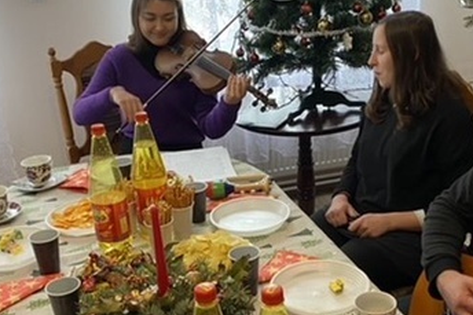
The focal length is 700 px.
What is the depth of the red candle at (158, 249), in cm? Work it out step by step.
Endpoints: (153, 203), (165, 295)
Real span ≈ 14.6 cm
Apparent span = √((165 - 153)² + (295 - 203)²) = 93 px
Depth = focal length · real span / apparent span = 700 · 14.6 / 93 = 109.9 cm
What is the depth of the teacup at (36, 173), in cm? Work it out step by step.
Endpoints: (36, 155), (36, 187)
Real span ≈ 9.4 cm
Apparent span = 187 - 155 = 32 px
Depth = focal length · real span / apparent span = 700 · 9.4 / 32 = 205.6 cm
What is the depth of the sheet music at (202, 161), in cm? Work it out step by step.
Endpoints: (165, 168), (231, 161)
Real span ≈ 20.1 cm
Apparent span = √((231 - 165)² + (168 - 161)²) = 66 px
Depth = focal length · real span / apparent span = 700 · 20.1 / 66 = 213.2 cm
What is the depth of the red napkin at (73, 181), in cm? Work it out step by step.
Endpoints: (60, 185), (89, 185)
Real span ≈ 8.5 cm
Apparent span = 89 - 60 = 29 px
Depth = focal length · real span / apparent span = 700 · 8.5 / 29 = 205.2 cm
